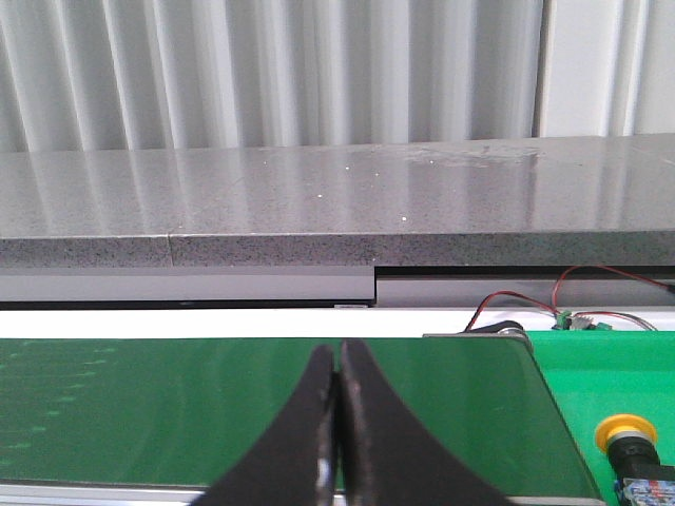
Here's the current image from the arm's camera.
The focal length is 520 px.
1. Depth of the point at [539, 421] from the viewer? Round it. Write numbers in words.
twelve inches
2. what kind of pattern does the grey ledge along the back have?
fine stone-like speckles
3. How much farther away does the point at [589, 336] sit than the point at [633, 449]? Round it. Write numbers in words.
five inches
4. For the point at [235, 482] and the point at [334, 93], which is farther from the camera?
the point at [334, 93]
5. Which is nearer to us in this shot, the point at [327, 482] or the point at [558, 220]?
the point at [327, 482]
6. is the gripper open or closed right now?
it looks closed, since the dark blurry fingers at the bottom come together with no clear gap.
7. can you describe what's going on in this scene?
a dark green panel sits on a brighter green surface, with some red and black wires behind it and a yellow-orange and black object at the right edge. behind that there's a white strip, a speckled grey ledge and pale vertical folds like a curtain. a dark, blurry shape pokes up from the bottom in the foreground.
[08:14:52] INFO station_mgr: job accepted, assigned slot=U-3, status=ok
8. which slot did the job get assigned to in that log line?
slot U-3
